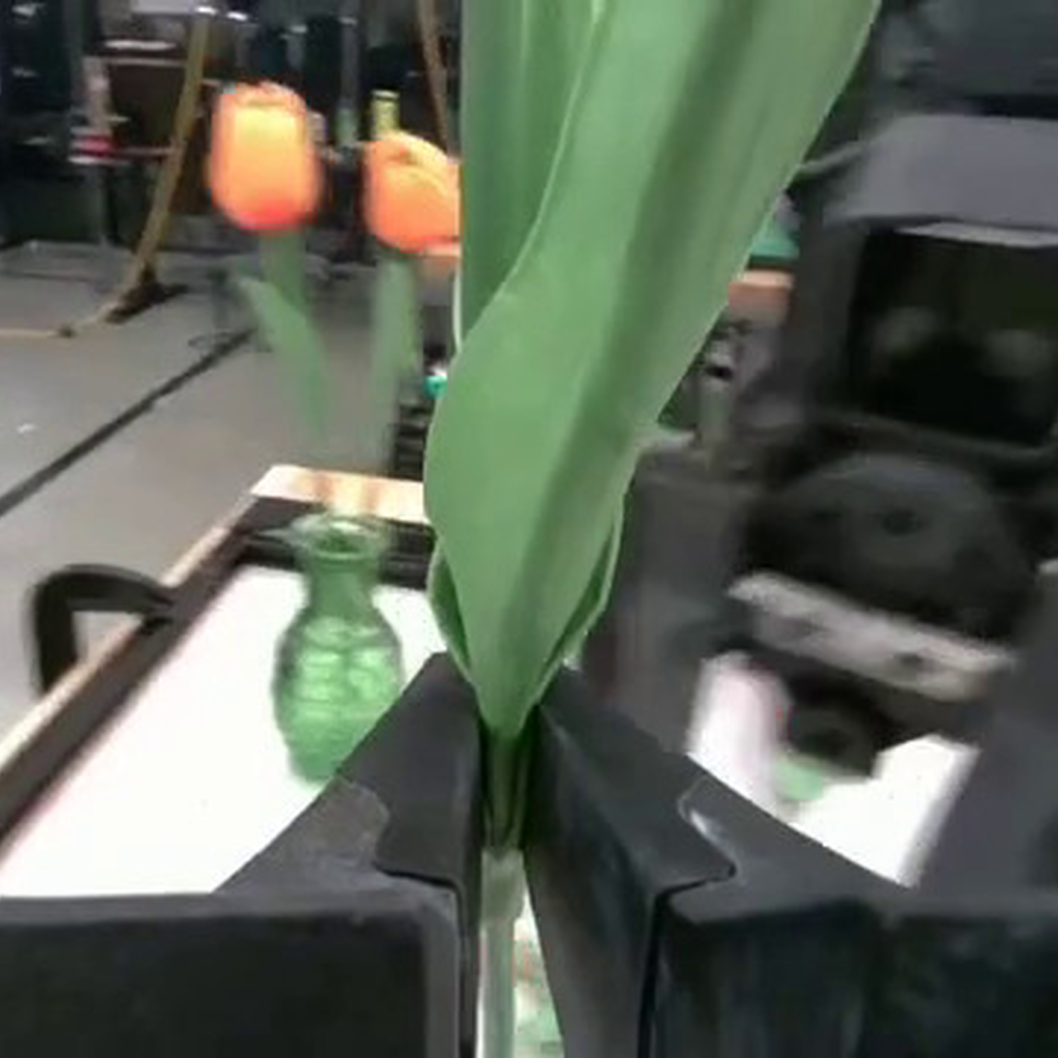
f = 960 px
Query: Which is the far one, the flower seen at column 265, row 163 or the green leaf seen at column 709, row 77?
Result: The flower.
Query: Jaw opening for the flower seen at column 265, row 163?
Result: Approximately 1.4 inches.
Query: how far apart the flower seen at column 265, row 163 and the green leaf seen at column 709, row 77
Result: Approximately 10.4 inches.
